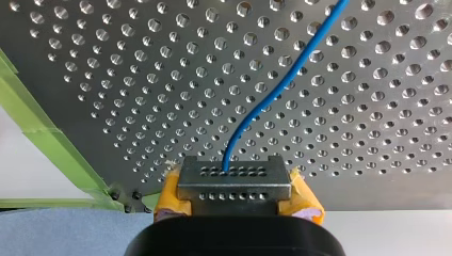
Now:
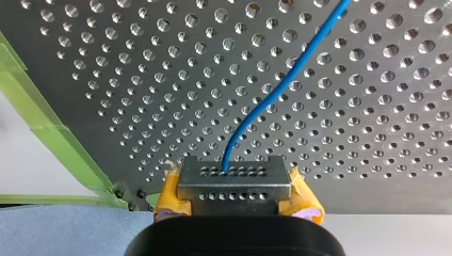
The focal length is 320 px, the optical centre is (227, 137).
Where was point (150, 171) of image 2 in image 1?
[145, 172]
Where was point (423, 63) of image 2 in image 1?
[415, 59]
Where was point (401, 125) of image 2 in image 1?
[394, 121]
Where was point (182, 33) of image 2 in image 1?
[174, 33]
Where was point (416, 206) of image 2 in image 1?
[411, 202]
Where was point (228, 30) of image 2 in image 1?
[220, 29]
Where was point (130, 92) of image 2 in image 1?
[123, 93]
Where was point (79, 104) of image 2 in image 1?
[71, 106]
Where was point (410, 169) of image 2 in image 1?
[405, 164]
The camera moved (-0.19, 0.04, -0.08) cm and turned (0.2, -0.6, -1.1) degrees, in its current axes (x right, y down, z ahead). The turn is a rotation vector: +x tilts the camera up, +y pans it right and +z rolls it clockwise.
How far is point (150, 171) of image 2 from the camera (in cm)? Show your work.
Match in image 1: (145, 172)
Lens distortion: small
Without the rotation = (145, 172) rotated by (-0.2, 0.6, 1.1) degrees = (148, 171)
Parallax in x = 148 - 150 = -2 px, too small to triangulate
Estimated depth ≈ 35.0 cm
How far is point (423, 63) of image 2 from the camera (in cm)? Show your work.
Match in image 1: (415, 59)
Lens distortion: small
Without the rotation = (415, 59) rotated by (-0.2, 0.6, 1.1) degrees = (421, 63)
Parallax in x = 421 - 423 = -2 px, too small to triangulate
Estimated depth ≈ 20.8 cm
